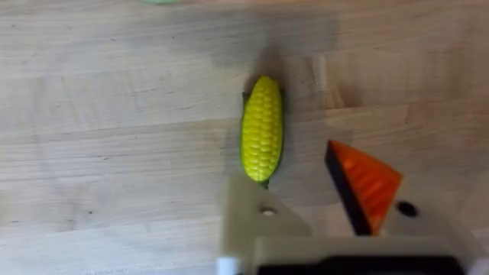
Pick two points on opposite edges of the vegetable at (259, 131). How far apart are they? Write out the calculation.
Physical size ≈ 3.4 cm
Edge pixels: (240, 131), (283, 131)
Size in pixels = 283 - 240 = 43 px
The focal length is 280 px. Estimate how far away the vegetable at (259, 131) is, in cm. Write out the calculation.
Distance from the camera = focal length * physical size / size in pixels = 280 * 3.4 / 43 = 22.1 cm
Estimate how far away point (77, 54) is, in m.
0.22
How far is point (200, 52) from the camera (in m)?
0.22
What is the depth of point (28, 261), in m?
0.26
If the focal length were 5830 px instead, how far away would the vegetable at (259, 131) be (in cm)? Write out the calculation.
Distance from the camera = focal length * physical size / size in pixels = 5830 * 3.4 / 43 = 461.0 cm
